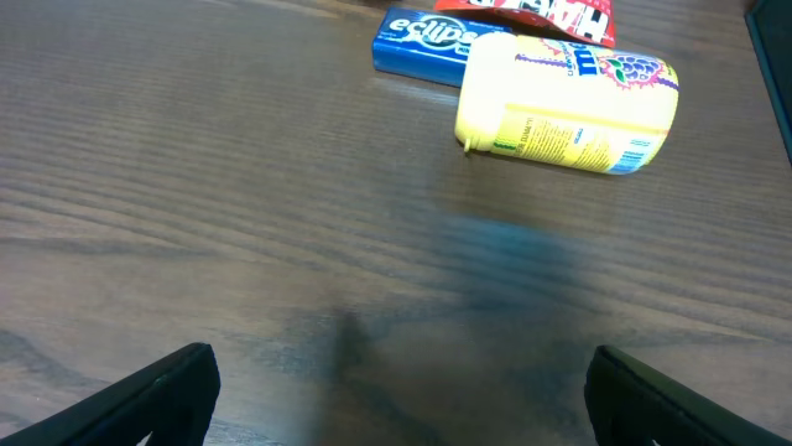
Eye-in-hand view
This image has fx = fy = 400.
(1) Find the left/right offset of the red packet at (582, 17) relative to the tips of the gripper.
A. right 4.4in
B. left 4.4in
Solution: A.
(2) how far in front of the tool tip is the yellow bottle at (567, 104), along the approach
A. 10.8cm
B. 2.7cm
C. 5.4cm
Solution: A.
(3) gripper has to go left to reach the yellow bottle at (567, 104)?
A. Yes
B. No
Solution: B.
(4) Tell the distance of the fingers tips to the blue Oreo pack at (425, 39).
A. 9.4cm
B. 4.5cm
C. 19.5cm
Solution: C.
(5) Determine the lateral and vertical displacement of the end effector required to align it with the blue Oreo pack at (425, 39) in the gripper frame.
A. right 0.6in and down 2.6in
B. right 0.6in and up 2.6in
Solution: B.
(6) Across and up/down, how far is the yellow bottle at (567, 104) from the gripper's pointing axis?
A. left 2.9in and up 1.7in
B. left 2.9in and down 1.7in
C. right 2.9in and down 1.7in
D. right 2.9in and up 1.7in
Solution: D.
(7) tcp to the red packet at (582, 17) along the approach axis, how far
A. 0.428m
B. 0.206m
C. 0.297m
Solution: B.
